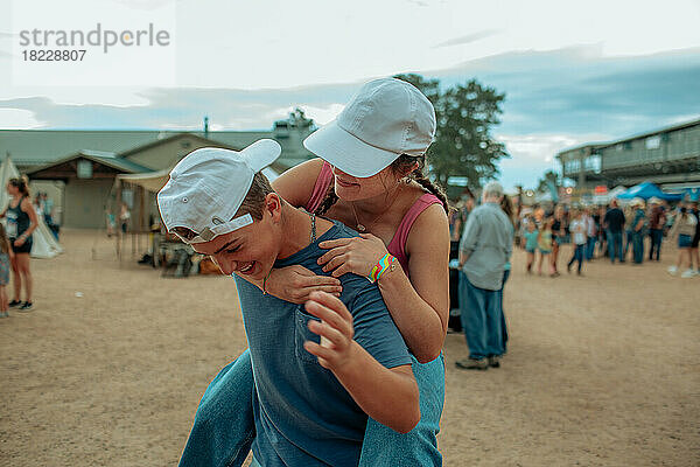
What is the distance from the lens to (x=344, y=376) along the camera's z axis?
122 cm

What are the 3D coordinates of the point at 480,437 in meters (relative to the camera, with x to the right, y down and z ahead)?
(1.11, 1.74, 4.64)

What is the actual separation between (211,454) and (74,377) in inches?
184

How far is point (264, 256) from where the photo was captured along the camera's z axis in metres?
1.54

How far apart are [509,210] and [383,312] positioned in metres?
6.71

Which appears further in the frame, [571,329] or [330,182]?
[571,329]

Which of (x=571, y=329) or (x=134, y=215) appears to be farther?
(x=134, y=215)

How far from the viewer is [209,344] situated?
24.1 ft

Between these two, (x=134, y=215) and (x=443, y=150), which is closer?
(x=134, y=215)

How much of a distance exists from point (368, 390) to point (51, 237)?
20.1 m

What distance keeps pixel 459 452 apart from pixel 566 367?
3004 millimetres

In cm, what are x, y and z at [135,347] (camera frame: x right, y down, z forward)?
(-281, 149, 711)

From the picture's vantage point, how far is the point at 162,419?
4.78 m

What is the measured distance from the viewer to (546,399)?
5.58m

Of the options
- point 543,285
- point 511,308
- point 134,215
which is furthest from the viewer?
point 134,215

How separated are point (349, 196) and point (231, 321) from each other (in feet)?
24.7

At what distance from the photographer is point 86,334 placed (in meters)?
7.68

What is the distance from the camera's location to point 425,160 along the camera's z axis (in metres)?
2.05

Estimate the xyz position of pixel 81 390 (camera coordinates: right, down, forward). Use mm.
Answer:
(-2706, 1579, 5453)

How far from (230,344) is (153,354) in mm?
999

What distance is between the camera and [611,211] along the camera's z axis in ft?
61.1

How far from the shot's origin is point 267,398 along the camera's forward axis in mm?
1746

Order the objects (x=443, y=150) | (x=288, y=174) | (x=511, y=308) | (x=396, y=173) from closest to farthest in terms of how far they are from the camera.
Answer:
(x=396, y=173) < (x=288, y=174) < (x=511, y=308) < (x=443, y=150)
